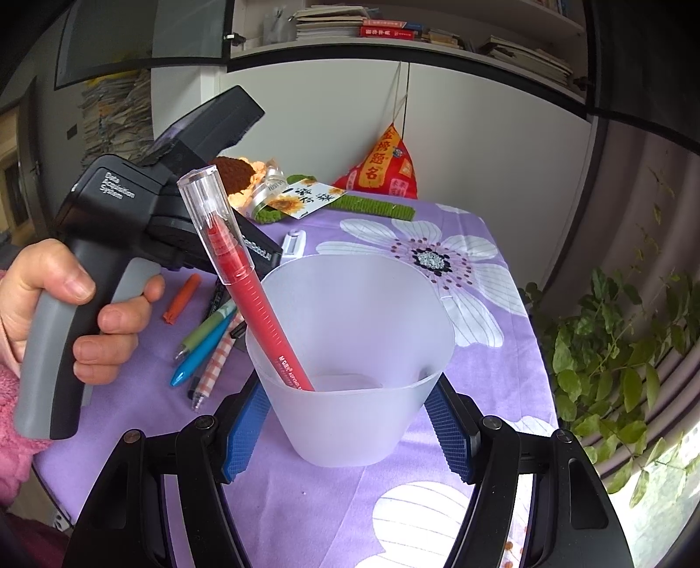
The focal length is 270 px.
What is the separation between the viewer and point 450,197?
626 millimetres

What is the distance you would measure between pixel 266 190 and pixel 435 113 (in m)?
0.461

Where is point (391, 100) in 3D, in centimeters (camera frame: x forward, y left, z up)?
(50.2, -10.4, 46.5)

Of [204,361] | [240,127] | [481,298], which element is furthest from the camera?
[481,298]

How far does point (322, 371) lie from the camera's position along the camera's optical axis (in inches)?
6.42

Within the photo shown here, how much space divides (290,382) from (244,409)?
19mm

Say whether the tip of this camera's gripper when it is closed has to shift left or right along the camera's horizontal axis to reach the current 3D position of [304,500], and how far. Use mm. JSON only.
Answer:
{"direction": "left", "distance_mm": 24}

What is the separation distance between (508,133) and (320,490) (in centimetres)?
74.2

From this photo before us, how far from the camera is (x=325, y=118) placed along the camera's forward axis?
55.8 centimetres

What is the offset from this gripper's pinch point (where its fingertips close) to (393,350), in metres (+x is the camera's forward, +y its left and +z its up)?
(0.009, -0.023, 0.010)

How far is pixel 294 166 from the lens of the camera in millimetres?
655

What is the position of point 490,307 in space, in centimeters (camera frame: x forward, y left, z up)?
(24.2, -14.2, -0.9)

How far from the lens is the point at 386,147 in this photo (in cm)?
49.8

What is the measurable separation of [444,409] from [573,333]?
41.8 cm

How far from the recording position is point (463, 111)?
1.571 ft

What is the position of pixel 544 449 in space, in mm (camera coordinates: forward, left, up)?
(60, -64, -49)

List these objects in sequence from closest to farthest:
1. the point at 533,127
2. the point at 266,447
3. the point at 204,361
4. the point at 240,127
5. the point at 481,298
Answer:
the point at 240,127 → the point at 266,447 → the point at 204,361 → the point at 481,298 → the point at 533,127

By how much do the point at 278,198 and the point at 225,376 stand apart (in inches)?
10.82

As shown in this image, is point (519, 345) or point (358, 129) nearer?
point (519, 345)

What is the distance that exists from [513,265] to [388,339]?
744 mm

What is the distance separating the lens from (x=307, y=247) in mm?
308

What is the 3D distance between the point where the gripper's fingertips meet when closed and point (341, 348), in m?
0.022

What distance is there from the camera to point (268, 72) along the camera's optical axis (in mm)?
489

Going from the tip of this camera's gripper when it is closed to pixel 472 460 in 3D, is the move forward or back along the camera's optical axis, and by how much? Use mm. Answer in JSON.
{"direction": "back", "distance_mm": 66}

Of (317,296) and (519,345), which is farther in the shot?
(519,345)

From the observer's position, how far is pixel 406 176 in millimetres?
484

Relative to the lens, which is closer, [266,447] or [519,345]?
[266,447]
